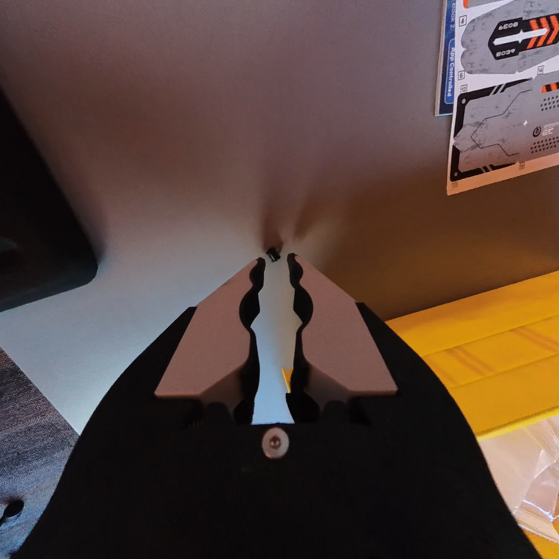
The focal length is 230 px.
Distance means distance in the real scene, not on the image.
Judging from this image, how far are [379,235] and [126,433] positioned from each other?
173 millimetres

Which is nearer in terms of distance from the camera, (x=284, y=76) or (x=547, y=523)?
(x=284, y=76)

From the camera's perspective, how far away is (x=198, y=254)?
15.3 cm

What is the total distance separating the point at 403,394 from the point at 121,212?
161mm

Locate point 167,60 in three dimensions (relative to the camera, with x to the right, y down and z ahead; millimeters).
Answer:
(-56, -111, 119)

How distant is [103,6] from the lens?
108mm

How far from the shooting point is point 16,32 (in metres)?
0.106

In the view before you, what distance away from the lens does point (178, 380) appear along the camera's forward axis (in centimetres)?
6.7

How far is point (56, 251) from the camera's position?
0.122 metres

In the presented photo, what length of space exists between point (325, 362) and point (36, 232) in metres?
0.150

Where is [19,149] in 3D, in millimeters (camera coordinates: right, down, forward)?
(-124, -62, 112)

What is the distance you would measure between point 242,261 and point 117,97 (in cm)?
10.6

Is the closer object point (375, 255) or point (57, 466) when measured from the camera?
point (375, 255)

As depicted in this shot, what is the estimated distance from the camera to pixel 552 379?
112mm

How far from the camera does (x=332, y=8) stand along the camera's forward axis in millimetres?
124

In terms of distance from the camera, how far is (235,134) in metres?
0.134

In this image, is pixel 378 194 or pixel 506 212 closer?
pixel 378 194
